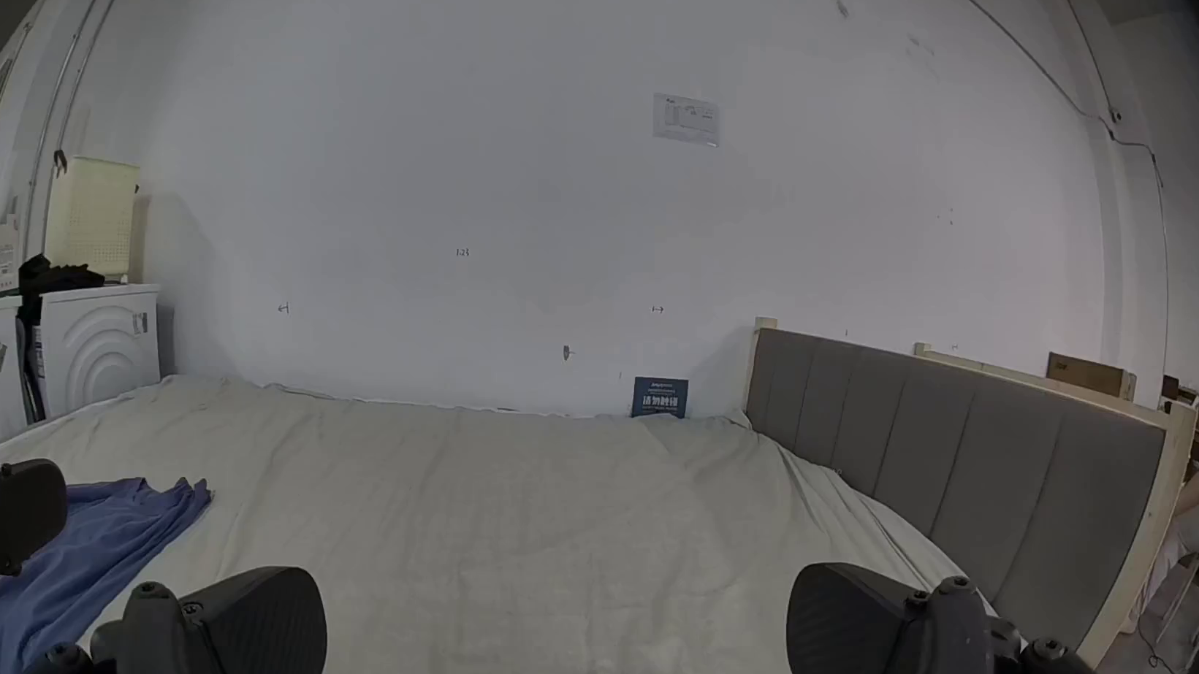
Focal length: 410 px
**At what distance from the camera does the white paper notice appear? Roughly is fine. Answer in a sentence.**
The white paper notice sits about 1.15 m away.

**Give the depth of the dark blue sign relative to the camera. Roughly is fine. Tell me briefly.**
Somewhere near 1.30 m.

